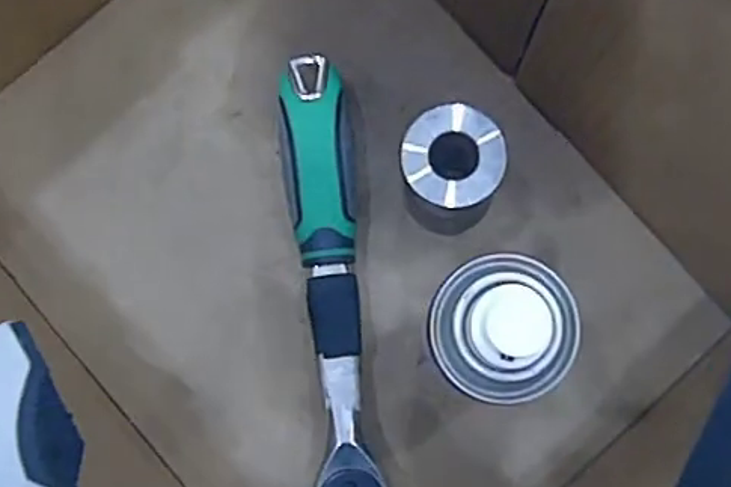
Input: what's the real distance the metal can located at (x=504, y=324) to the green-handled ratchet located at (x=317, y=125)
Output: Around 12.9 cm.
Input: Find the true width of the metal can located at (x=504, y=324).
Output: Around 4.3 cm, I'd say.
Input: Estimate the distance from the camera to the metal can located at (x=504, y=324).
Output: 19.8 cm.
